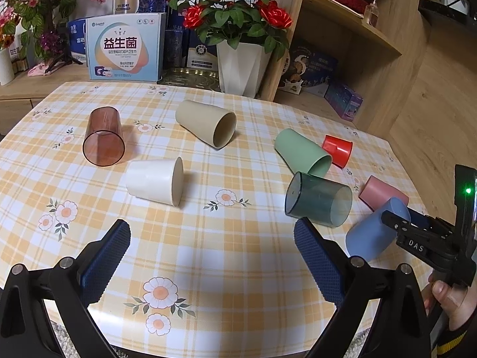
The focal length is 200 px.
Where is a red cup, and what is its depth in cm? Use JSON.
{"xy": [338, 148], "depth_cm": 37.6}
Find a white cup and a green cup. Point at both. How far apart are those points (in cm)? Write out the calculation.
White cup: pixel (154, 179), depth: about 23.7 cm
Green cup: pixel (303, 155), depth: about 31.8 cm
Difference in the image plane: about 22.5 cm
Depth difference = 31.8 - 23.7 = 8.1 cm
Total distance = sqrt(difference in the image plane^2 + depth difference^2) = sqrt(22.5^2 + 8.1^2) = 23.9 cm
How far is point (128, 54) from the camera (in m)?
0.560
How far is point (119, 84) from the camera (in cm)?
53.3
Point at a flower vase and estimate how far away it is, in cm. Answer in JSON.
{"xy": [240, 67], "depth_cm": 51.7}
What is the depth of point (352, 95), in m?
0.610
